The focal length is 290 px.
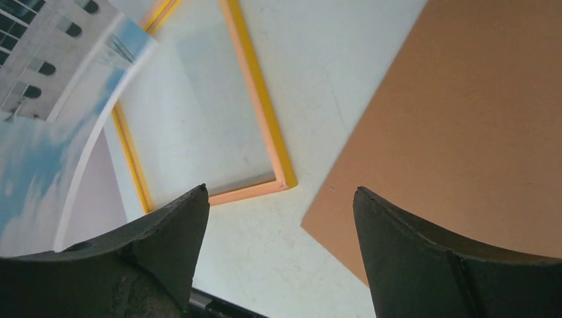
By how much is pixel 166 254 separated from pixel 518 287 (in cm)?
9.1

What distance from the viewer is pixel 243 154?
421 mm

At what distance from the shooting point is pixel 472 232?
0.837ft

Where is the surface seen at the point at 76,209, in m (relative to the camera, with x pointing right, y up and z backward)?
(-0.540, -0.132, -0.737)

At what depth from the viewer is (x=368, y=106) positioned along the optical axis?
29.1cm

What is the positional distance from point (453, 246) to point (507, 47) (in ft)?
0.710

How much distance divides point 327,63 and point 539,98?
18.3 centimetres

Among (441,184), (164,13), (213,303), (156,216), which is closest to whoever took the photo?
(156,216)

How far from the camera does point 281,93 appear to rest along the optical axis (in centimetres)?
35.6

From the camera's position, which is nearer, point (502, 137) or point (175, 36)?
point (502, 137)

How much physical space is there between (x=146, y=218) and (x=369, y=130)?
0.244 m

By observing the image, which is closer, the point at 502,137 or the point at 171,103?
the point at 502,137

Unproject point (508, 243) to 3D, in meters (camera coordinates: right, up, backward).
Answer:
(0.191, -0.072, -0.240)

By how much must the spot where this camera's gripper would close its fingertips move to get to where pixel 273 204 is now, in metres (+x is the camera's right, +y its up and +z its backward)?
(-0.013, -0.047, -0.255)

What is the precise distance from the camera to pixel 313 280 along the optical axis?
0.389 meters

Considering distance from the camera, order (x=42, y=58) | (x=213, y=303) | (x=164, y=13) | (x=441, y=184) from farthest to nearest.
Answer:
(x=213, y=303) > (x=164, y=13) > (x=42, y=58) > (x=441, y=184)

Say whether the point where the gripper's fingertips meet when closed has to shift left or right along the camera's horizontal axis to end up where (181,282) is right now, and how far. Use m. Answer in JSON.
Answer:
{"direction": "left", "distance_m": 0.037}

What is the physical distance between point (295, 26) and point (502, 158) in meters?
0.241

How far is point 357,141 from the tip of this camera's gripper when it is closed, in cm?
17.9

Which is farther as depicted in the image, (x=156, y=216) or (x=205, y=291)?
(x=205, y=291)

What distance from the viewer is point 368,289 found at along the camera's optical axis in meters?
0.337

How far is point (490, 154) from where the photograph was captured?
23.5 cm

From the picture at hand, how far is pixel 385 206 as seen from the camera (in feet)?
0.363

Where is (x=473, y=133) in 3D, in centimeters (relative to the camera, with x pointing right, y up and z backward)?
(16.1, 2.2, -23.9)

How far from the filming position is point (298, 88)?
13.34 inches

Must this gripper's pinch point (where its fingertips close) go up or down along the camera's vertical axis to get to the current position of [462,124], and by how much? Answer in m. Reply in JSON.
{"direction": "up", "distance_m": 0.047}

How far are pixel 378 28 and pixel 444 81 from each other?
0.079 metres
